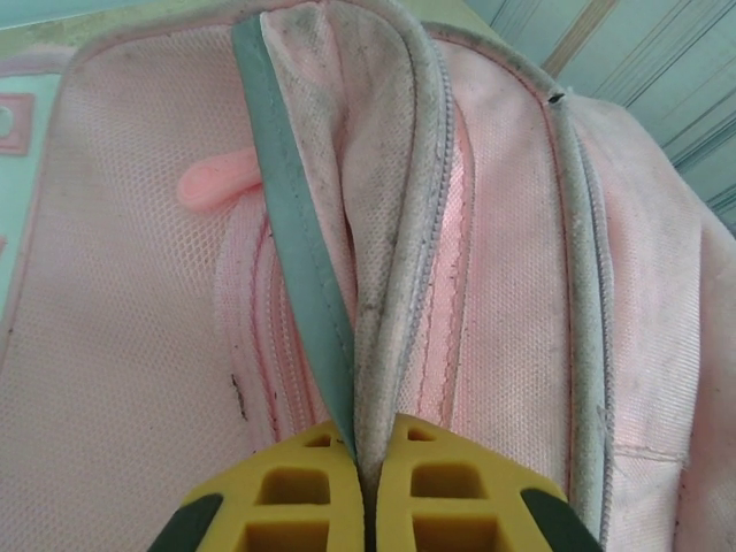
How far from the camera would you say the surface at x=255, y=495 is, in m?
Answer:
0.063 m
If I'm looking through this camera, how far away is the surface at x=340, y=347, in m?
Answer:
0.084 m
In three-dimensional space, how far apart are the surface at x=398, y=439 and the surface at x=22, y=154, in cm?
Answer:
38.5 cm
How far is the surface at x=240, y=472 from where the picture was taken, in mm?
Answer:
70 mm
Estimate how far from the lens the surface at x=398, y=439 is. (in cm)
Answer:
8.0 cm
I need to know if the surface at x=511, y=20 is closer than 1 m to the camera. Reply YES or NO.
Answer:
YES
